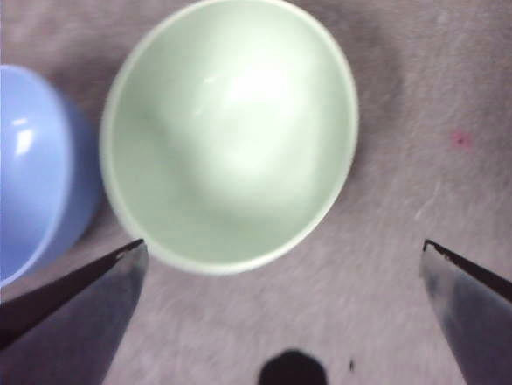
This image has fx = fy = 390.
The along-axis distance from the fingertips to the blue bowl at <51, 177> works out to 156 mm.
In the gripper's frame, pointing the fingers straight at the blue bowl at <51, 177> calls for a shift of 173 mm left and 35 mm down.
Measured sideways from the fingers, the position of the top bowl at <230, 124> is 35 mm left.
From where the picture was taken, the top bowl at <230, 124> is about 248 mm away.
